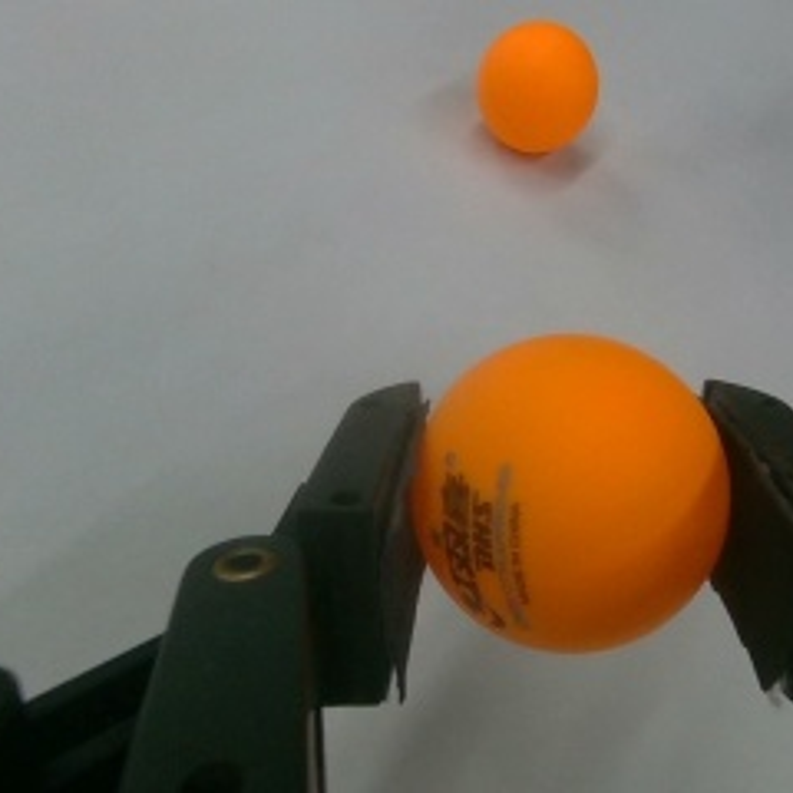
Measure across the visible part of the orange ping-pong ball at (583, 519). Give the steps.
Actual size ≈ 3.3 cm
Opposite edges: (499, 352), (640, 632)
Size in the image = sqrt((640 - 499)^2 + (632 - 352)^2) = 313 px
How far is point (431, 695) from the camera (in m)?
0.140
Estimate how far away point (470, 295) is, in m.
0.202
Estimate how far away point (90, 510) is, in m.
0.144
